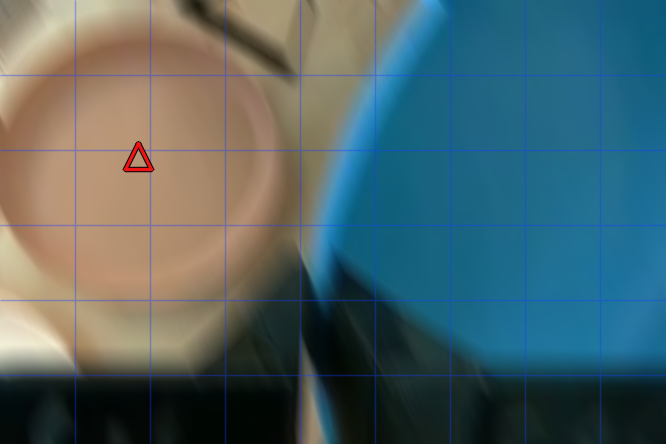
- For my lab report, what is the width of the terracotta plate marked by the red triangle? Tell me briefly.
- My estimate is 18.7 cm.
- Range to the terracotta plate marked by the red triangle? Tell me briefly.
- I'd estimate 31.2 cm.
